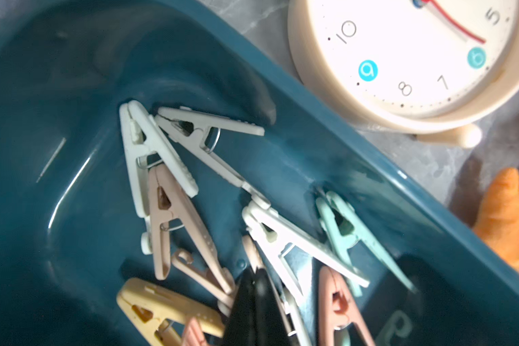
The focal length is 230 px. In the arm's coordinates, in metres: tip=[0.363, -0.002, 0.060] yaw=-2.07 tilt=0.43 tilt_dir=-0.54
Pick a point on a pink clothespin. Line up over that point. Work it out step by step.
Pink clothespin: pixel (339, 312)
Where the gripper would land: (249, 249)
Error right in the image ≈ 0.050 m
Error up in the image ≈ -0.034 m
Image right, in the arm's axes = (cos(yaw), sin(yaw)) = (cos(-2.07), sin(-2.07)) = (-0.479, -0.878)
Image up, in the arm's axes = (-sin(yaw), cos(yaw)) = (0.878, -0.479)
Move = error right × image right + error up × image up = 0.050 × (-0.479, -0.878) + (-0.034) × (0.878, -0.479) = (-0.054, -0.028) m
Goal = tip + move = (0.363, -0.002) + (-0.054, -0.028) = (0.309, -0.030) m
Length of the move = √((-0.054)² + (-0.028)²) = 0.061 m
Lined up already (within 0.02 m)? 0.061 ≥ 0.02, so no
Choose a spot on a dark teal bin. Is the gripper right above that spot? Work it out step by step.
Dark teal bin: pixel (27, 254)
Where the gripper would land: (249, 249)
Error right in the image ≈ -0.109 m
Error up in the image ≈ 0.002 m
Image right, in the arm's axes = (cos(yaw), sin(yaw)) = (cos(-2.07), sin(-2.07)) = (-0.479, -0.878)
Image up, in the arm's axes = (-sin(yaw), cos(yaw)) = (0.878, -0.479)
Move = error right × image right + error up × image up = -0.109 × (-0.479, -0.878) + 0.002 × (0.878, -0.479) = (0.054, 0.095) m
Goal = tip + move = (0.363, -0.002) + (0.054, 0.095) = (0.417, 0.093) m
Length of the move = √(0.054² + 0.095²) = 0.109 m
Lined up (within 0.02 m)? 0.109 ≥ 0.02, so no
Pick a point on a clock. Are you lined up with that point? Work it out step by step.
Clock: pixel (420, 34)
Where the gripper would land: (249, 249)
Error right in the image ≈ 0.081 m
Error up in the image ≈ 0.104 m
Image right, in the arm's axes = (cos(yaw), sin(yaw)) = (cos(-2.07), sin(-2.07)) = (-0.479, -0.878)
Image up, in the arm's axes = (-sin(yaw), cos(yaw)) = (0.878, -0.479)
Move = error right × image right + error up × image up = 0.081 × (-0.479, -0.878) + 0.104 × (0.878, -0.479) = (0.053, -0.121) m
Goal = tip + move = (0.363, -0.002) + (0.053, -0.121) = (0.416, -0.123) m
Length of the move = √(0.053² + (-0.121)²) = 0.132 m
Lined up (within 0.02 m)? 0.132 ≥ 0.02, so no
